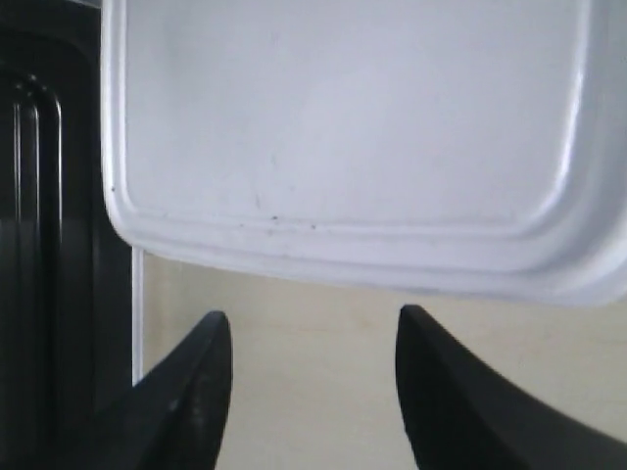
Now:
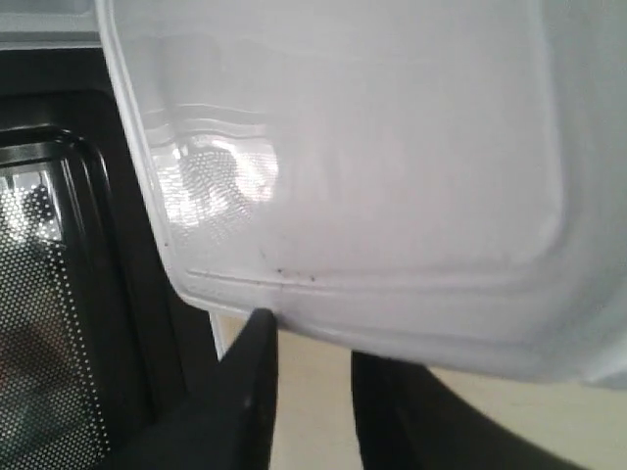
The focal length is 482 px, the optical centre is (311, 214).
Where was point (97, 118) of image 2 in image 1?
[63, 73]
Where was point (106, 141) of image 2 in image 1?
[67, 97]
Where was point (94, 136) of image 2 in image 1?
[56, 89]
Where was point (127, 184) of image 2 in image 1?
[78, 145]
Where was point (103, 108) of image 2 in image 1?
[72, 64]
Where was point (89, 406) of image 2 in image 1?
out of view
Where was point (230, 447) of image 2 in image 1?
on the gripper
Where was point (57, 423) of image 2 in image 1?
out of view
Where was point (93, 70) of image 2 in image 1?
[71, 26]
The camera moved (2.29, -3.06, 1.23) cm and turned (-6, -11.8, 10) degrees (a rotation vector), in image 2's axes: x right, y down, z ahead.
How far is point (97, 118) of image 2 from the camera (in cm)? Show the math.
Match in image 1: (63, 73)
Lens distortion: small
Without the rotation = (63, 73) rotated by (6, 11.8, -10) degrees = (149, 66)
Parallax in x = 149 - 97 = 52 px
Pixels from centre = 149 - 311 = -162 px
Depth = (focal length * move right - pixels from centre * move ahead) / parallax = (482 * 2.29 - (-162) * 1.23) / 52 = (1103.78 - (-199.26)) / 52 = 1303.04 / 52 = 25.1 cm
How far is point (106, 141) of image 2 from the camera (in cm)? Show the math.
Match in image 1: (67, 97)
Lens distortion: small
Without the rotation = (67, 97) rotated by (6, 11.8, -10) degrees = (157, 88)
Parallax in y = 88 - 141 = -53 px
Pixels from centre = 88 - 214 = -126 px
Depth = (focal length * move down - pixels from centre * move ahead) / parallax = (482 * (-3.06) - (-126) * 1.23) / (-53) = (-1474.92 - (-154.98)) / (-53) = -1319.94 / (-53) = 24.9 cm
